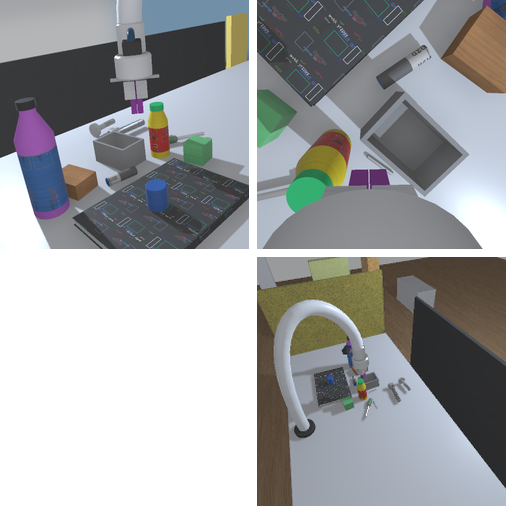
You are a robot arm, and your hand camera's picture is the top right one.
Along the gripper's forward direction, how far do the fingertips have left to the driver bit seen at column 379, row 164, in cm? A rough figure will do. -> Something like 10 cm.
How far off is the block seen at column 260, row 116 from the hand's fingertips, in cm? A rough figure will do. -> My estimate: 13 cm.
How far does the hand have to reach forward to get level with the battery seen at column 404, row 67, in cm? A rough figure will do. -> Estimated 9 cm.
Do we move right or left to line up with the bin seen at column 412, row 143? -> Right, as far as I can tell.
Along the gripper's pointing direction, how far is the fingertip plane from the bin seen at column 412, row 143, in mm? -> 106 mm.
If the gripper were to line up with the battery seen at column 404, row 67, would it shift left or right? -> Confirmed: right.
